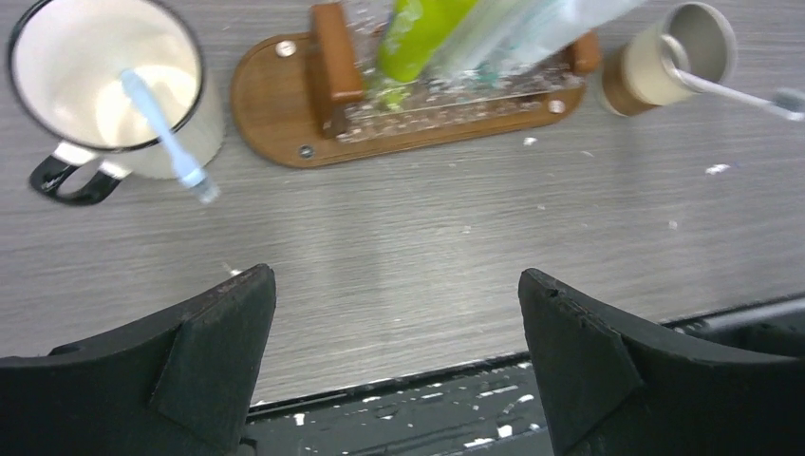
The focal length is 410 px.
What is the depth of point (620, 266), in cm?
40.3
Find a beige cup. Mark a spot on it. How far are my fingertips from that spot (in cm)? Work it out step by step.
Where the fingertips would meet: pixel (395, 279), depth ~ 14.9 cm
Beige cup: pixel (688, 43), depth ~ 36.9 cm
Ahead = object depth - fingertip depth = 36.9 - 14.9 = 22.0 cm
Right of the fingertips ~ 26.3 cm
Down from the fingertips ~ -18.8 cm
Distance = sqrt(ahead**2 + right**2 + down**2) = sqrt(22.0**2 + 26.3**2 + (-18.8)**2) = 39.1 cm
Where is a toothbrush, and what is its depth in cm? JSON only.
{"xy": [188, 171], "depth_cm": 17.0}
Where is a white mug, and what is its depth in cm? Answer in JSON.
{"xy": [79, 38], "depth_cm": 22.1}
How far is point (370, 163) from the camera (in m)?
0.34
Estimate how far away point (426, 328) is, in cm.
34.7
